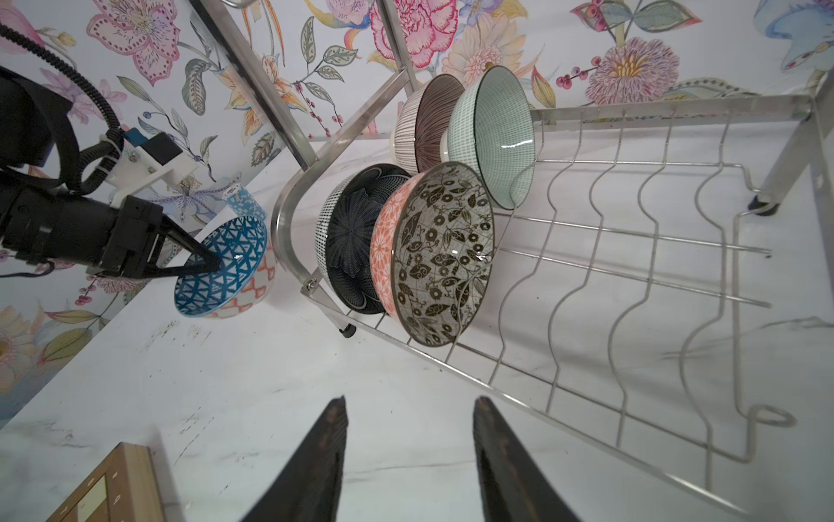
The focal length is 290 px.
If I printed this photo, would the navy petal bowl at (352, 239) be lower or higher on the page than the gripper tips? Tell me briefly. The navy petal bowl at (352, 239) is higher in the photo.
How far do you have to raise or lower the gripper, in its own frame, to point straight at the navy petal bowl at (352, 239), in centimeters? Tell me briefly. Go 2.7 cm down.
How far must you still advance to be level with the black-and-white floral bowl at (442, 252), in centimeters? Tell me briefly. About 16.2 cm along the axis.
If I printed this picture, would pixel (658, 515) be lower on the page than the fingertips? Yes.
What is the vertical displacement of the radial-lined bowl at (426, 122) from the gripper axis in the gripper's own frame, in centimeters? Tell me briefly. A correction of 6.4 cm up.
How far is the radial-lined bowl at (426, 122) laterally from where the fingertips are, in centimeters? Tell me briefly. 2.1 cm to the right, more or less.
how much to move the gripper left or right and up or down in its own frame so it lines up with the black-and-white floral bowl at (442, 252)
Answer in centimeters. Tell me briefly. It's 3.4 cm to the right and 3.0 cm down.
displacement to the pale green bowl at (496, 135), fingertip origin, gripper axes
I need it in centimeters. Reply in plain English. Should be 9.5 cm to the right, 5.0 cm up and 24.6 cm forward.
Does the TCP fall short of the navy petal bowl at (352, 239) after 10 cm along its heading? Yes.
